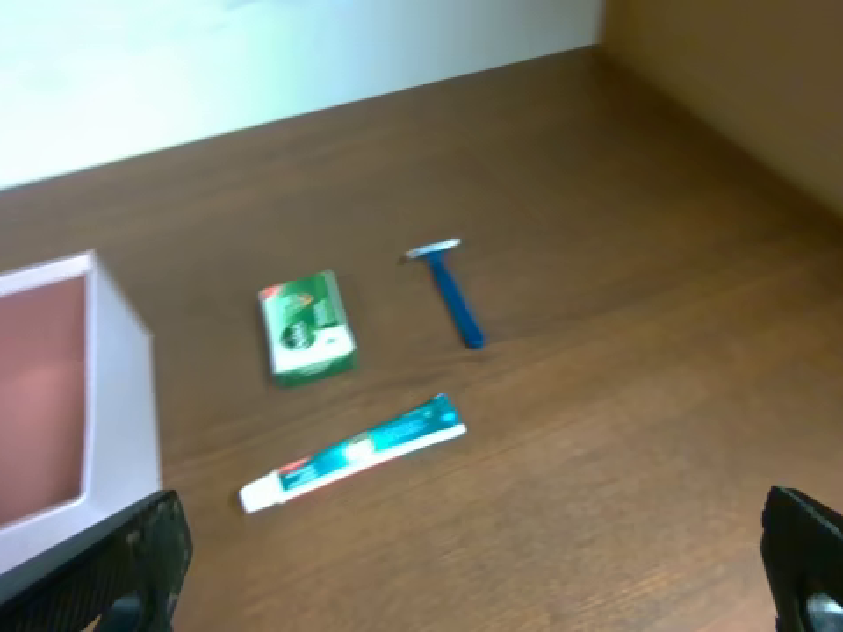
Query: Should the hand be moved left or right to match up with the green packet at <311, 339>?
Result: Left.
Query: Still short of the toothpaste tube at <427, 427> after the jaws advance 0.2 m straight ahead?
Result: Yes
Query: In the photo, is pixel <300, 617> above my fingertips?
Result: No.
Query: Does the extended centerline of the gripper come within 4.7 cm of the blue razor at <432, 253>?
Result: No
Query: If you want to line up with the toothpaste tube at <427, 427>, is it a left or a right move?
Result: The toothpaste tube at <427, 427>? left.
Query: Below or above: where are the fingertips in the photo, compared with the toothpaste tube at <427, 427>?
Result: The fingertips appear below the toothpaste tube at <427, 427> in the photo.
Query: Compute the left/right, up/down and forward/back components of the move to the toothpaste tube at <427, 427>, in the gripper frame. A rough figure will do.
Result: Shift 2 cm left, 16 cm down and 25 cm forward.
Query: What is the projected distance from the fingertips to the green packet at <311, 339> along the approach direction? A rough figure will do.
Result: That'd be 30 cm.
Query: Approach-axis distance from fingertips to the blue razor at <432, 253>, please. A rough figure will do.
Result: 41 cm forward.
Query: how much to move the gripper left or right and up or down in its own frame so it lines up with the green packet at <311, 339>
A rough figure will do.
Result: The alignment correction needed for the green packet at <311, 339> in the gripper's own frame is 11 cm left and 12 cm down.
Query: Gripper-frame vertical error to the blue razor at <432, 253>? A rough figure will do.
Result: The gripper's vertical error to the blue razor at <432, 253>, expressed in its own frame, is 9 cm down.
